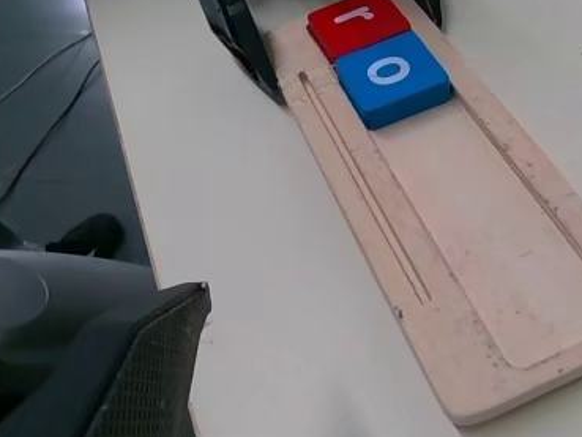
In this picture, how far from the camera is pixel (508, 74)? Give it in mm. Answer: 208 millimeters
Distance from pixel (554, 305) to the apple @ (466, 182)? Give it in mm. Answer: I can't see the apple here.
